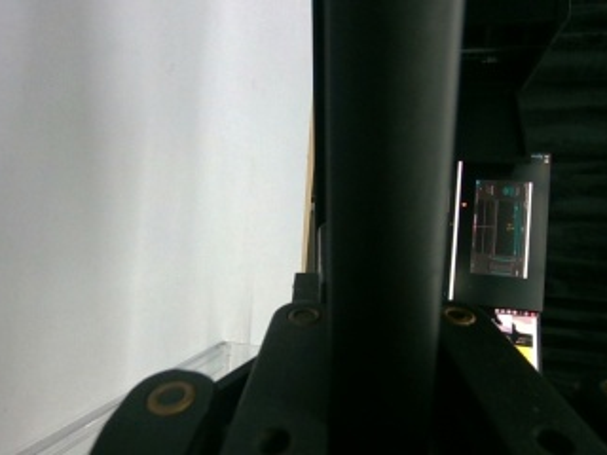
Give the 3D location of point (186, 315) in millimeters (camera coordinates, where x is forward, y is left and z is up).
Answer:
(235, 65, -50)

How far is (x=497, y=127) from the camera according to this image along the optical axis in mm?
1651

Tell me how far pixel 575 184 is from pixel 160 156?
2112mm

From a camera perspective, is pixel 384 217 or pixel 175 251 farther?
pixel 175 251

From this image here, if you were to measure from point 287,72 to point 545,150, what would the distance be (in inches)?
75.17

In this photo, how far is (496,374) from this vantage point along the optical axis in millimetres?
59

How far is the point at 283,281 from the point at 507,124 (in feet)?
5.31

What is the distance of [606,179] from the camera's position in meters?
1.81

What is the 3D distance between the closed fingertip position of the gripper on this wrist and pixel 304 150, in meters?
0.32

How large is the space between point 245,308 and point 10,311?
0.600 ft

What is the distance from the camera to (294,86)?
1.230 ft

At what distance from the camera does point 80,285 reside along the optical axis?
6.42 inches

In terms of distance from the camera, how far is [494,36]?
163.7 centimetres

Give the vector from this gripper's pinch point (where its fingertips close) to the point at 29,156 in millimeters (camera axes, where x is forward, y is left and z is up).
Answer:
(27, 104, 30)

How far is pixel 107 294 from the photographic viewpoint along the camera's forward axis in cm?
17.7

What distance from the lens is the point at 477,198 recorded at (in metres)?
1.55

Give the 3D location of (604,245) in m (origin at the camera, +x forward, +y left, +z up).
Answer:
(1.809, -1.379, -0.083)

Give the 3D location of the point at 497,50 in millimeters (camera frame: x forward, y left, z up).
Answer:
(1705, -829, 757)

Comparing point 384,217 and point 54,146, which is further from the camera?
point 54,146

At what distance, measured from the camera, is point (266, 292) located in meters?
0.35

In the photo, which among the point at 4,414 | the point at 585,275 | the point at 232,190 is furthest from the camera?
the point at 585,275

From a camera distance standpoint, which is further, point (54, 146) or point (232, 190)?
point (232, 190)

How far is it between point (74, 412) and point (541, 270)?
5.412 feet

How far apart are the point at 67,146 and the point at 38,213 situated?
0.03m

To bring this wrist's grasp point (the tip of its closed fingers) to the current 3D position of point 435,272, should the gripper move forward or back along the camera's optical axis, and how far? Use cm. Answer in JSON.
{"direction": "back", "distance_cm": 6.3}

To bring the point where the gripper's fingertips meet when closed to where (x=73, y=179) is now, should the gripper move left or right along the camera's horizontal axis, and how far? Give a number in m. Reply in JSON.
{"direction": "left", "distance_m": 0.100}

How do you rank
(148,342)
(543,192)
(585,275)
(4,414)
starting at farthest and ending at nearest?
(585,275) → (543,192) → (148,342) → (4,414)
